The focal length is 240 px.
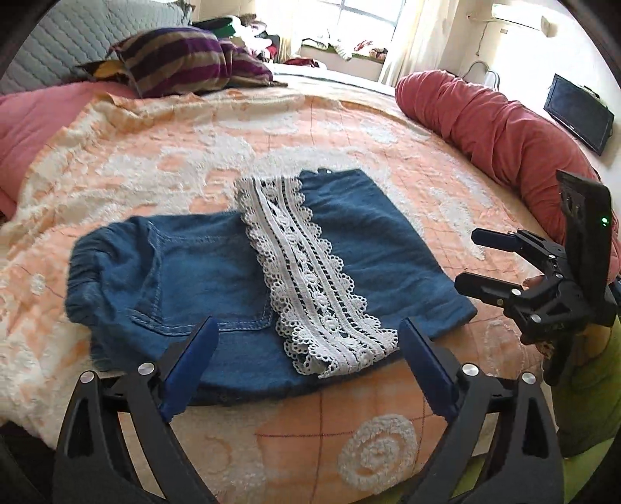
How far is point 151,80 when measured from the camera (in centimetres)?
38.4

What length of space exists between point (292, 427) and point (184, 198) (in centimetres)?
26.9

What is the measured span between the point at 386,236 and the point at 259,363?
0.552 feet

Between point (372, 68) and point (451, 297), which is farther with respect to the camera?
point (372, 68)

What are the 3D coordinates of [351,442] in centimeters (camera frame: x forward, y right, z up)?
(12.3, 2.9, -12.7)

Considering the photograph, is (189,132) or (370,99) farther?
(370,99)

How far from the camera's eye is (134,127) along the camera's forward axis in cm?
35.6

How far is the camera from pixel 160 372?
6.5 cm

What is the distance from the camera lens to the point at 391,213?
0.257 metres

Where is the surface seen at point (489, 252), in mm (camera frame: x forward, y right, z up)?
(298, 287, 4)

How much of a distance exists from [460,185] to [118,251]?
595 millimetres

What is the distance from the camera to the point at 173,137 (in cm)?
36.4

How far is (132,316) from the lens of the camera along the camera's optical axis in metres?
0.108

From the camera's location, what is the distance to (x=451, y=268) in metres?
0.254

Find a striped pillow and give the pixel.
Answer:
[186, 62]

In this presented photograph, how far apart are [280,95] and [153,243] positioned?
55.9 centimetres

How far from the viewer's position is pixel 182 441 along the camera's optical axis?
10.2 cm

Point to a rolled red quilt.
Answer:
(497,128)

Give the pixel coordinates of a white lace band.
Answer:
(306, 271)
